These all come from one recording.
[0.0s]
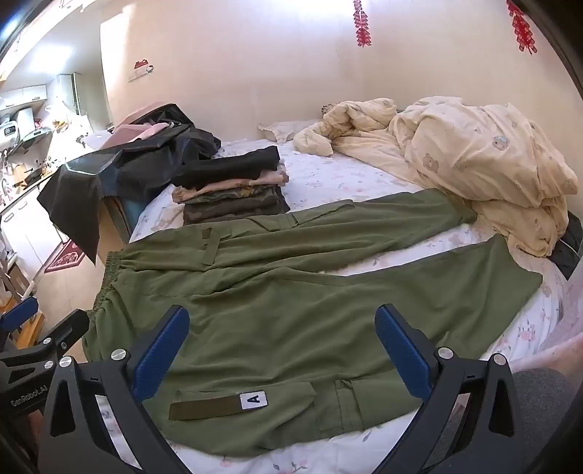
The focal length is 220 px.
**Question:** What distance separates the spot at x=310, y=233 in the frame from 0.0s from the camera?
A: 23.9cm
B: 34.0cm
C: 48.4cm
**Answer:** C

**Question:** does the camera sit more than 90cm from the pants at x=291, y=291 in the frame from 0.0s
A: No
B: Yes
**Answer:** A

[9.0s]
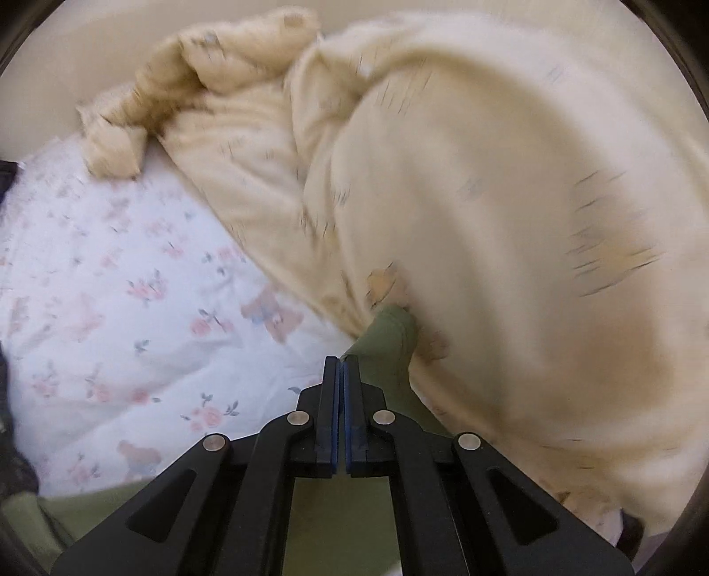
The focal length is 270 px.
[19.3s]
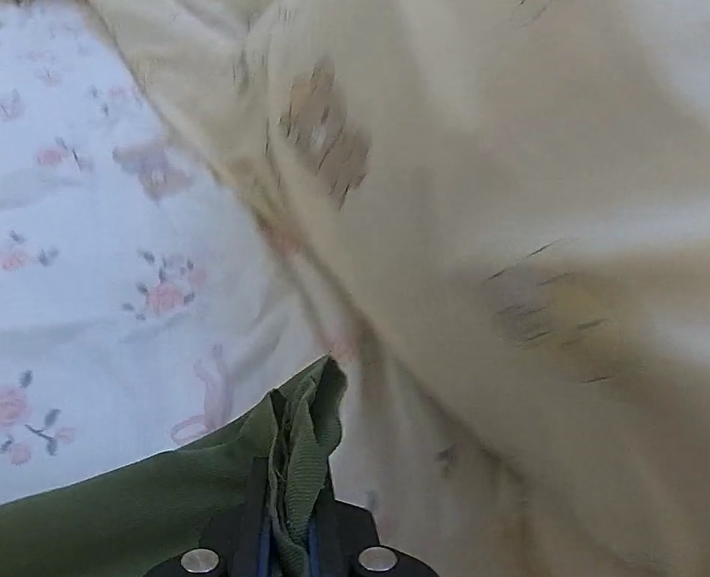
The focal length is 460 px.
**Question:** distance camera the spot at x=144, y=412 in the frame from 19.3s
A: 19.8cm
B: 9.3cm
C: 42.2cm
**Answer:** A

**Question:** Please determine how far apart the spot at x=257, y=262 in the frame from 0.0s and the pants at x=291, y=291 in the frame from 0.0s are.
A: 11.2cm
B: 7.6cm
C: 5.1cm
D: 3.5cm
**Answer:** A

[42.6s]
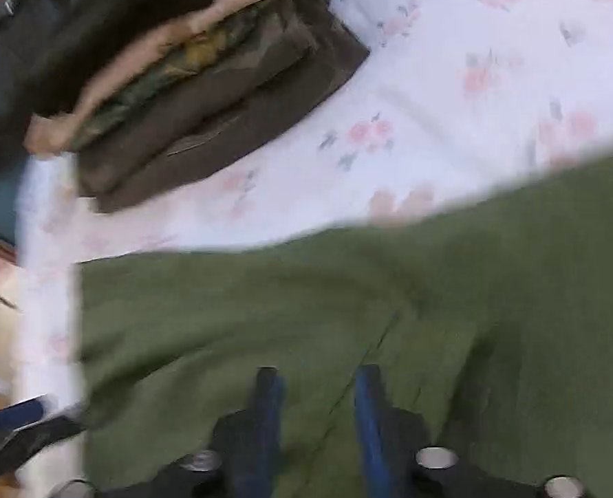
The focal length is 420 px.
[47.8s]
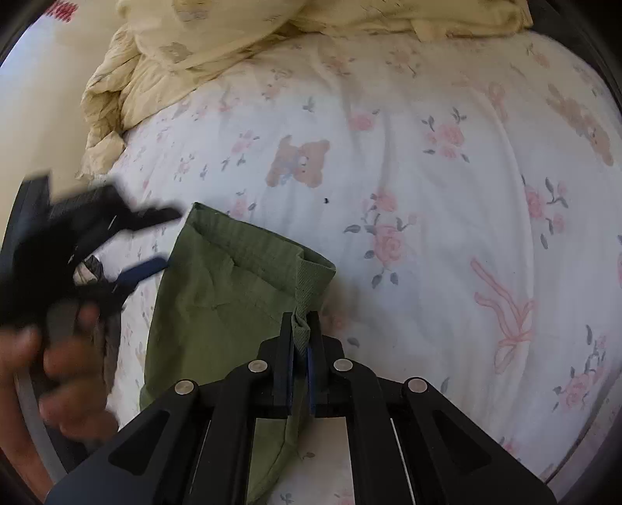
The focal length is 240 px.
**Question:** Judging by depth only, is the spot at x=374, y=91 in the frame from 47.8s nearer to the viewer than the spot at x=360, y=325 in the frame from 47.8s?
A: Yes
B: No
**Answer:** B

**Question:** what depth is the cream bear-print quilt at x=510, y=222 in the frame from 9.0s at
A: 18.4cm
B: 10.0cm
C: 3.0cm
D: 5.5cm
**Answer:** B

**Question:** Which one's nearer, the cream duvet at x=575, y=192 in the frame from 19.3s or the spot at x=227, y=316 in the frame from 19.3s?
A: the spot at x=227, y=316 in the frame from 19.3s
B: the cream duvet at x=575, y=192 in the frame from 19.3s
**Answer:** B

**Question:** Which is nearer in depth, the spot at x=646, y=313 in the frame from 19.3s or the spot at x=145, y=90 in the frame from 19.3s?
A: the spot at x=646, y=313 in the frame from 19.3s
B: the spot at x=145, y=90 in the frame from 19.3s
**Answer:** A

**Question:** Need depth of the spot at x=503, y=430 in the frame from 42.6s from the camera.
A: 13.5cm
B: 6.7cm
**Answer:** A

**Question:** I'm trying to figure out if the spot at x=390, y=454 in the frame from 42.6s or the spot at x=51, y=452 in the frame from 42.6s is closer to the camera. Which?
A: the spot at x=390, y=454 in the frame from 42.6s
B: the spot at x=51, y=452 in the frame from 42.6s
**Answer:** A

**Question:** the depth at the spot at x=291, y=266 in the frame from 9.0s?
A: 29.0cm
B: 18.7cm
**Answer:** A

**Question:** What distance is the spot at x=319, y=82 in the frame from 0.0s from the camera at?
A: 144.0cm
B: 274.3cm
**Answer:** A

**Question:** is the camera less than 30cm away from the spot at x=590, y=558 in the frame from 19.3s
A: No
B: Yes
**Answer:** B

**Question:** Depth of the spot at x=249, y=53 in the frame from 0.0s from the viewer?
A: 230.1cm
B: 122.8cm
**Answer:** B

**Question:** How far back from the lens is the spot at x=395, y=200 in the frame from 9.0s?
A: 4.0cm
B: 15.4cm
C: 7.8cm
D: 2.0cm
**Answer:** B

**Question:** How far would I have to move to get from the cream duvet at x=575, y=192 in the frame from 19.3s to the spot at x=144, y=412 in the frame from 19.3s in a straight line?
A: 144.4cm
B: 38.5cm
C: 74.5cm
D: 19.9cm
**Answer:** D

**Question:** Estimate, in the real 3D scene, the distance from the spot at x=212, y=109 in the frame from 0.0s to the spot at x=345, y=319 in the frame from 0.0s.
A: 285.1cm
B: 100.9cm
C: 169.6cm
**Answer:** C

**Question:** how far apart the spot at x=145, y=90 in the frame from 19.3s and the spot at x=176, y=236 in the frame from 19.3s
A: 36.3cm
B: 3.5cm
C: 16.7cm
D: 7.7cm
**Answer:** C

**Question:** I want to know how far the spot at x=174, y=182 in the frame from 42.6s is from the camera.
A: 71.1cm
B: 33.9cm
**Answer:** B

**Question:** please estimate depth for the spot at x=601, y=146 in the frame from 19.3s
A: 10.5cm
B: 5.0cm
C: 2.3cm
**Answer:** A

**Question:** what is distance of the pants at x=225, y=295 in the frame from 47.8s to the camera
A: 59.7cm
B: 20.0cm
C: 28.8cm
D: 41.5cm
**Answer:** B

